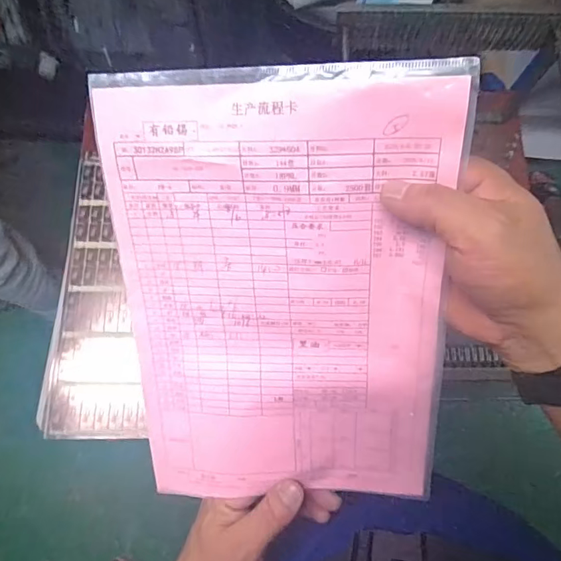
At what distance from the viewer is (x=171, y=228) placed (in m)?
0.287

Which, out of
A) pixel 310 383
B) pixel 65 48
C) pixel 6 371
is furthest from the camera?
pixel 6 371

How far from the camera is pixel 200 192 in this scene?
272 mm

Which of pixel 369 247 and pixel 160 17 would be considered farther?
pixel 160 17

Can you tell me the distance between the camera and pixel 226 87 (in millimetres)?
245

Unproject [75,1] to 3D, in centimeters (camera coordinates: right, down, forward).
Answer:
(-35.7, -48.6, 77.8)

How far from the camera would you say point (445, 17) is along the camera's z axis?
748 millimetres

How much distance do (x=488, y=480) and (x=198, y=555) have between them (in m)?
0.273

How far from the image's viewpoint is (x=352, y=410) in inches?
12.72

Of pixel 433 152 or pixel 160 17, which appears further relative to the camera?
pixel 160 17

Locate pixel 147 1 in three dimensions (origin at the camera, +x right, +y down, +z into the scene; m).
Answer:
(-0.217, -0.458, 0.729)

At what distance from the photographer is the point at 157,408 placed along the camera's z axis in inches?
13.44

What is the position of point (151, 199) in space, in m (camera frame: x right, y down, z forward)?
(-0.081, -0.051, 0.281)

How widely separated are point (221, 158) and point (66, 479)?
1413 millimetres

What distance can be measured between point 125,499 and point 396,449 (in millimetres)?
1216

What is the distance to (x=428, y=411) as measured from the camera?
31.5 cm

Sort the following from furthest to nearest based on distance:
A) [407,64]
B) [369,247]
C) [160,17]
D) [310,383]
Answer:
1. [160,17]
2. [310,383]
3. [369,247]
4. [407,64]

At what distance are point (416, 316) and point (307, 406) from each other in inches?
4.11

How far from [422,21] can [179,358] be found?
73.6 centimetres

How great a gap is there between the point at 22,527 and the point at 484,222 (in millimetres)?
1602

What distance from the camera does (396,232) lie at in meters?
0.265

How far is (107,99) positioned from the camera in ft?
0.856
